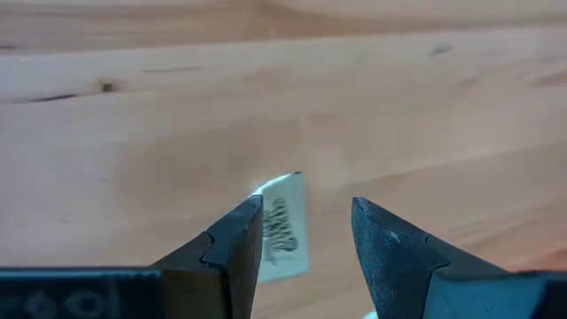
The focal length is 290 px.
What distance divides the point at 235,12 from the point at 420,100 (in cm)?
12.3

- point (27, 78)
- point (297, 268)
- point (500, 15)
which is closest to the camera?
point (27, 78)

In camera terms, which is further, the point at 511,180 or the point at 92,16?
the point at 511,180

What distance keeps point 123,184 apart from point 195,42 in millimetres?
80

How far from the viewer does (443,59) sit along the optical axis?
18.4 cm

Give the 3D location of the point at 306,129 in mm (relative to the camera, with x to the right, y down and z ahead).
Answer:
(12, -19, 164)

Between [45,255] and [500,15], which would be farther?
[500,15]

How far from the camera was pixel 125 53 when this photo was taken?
0.14 m

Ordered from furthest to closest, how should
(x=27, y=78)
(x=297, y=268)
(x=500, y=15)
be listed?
(x=500, y=15)
(x=297, y=268)
(x=27, y=78)

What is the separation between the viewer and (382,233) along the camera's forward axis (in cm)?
7.9

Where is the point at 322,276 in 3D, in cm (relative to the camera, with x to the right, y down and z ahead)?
(2.2, 6.9, 17.6)

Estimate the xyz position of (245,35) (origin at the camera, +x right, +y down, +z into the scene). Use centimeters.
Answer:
(-2.1, -6.7, 15.1)

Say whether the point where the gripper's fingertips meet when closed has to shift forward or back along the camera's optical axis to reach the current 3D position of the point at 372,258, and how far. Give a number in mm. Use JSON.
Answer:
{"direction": "back", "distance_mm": 23}

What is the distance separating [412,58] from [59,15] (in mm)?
188

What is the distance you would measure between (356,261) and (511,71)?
17.2cm

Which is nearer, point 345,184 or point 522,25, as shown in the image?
point 345,184

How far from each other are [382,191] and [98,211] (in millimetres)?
159

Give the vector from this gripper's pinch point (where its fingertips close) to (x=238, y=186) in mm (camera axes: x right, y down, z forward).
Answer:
(-36, -6, 48)

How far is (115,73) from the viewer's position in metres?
0.14

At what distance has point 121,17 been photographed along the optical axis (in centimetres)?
13.5

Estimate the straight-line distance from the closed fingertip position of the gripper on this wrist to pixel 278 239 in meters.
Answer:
0.06

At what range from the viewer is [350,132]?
0.17m

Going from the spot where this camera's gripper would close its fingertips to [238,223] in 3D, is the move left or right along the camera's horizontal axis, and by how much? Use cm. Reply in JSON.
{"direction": "left", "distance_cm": 2.3}

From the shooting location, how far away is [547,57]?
0.679 feet

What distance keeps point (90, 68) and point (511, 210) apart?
28.4 centimetres

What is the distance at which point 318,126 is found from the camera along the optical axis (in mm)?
166

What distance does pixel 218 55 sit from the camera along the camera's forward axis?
0.485 ft
